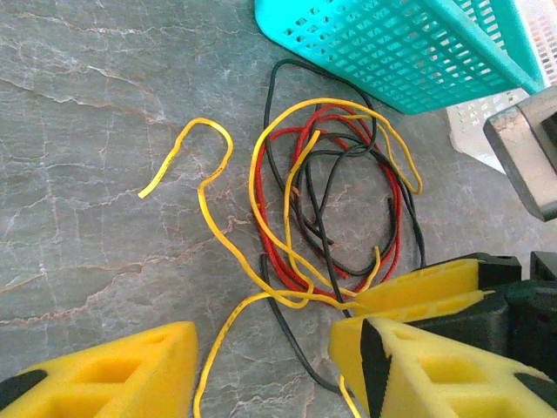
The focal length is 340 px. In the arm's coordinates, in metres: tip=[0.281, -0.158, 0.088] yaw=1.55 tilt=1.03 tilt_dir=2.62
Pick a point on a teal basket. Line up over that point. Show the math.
Teal basket: at (424, 56)
Spot straight below the gripper: (170, 344)
Gap right in the image ≈ 0.135 m
Gap up in the image ≈ 0.192 m
Image right, in the arm's axes = (cos(yaw), sin(yaw)) = (cos(1.55), sin(1.55)) = (0.021, 1.000)
Image up, in the arm's axes = (-sin(yaw), cos(yaw)) = (-1.000, 0.021)
Move = gap right × image right + gap up × image up = 0.135 × (0.021, 1.000) + 0.192 × (-1.000, 0.021) = (-0.189, 0.139) m
Target = tip + move = (0.281, -0.158) + (-0.189, 0.139) = (0.092, -0.019) m
Length of the move = √((-0.189)² + 0.139²) = 0.235 m
Lined up already (within 0.02 m)? 0.235 ≥ 0.02, so no
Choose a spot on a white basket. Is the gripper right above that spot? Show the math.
White basket: at (466, 117)
Spot straight below the gripper: (170, 344)
Gap right in the image ≈ 0.295 m
Gap up in the image ≈ 0.236 m
Image right, in the arm's axes = (cos(yaw), sin(yaw)) = (cos(1.55), sin(1.55)) = (0.021, 1.000)
Image up, in the arm's axes = (-sin(yaw), cos(yaw)) = (-1.000, 0.021)
Move = gap right × image right + gap up × image up = 0.295 × (0.021, 1.000) + 0.236 × (-1.000, 0.021) = (-0.230, 0.300) m
Target = tip + move = (0.281, -0.158) + (-0.230, 0.300) = (0.051, 0.142) m
Length of the move = √((-0.230)² + 0.300²) = 0.378 m
Lined up (within 0.02 m)? 0.378 ≥ 0.02, so no
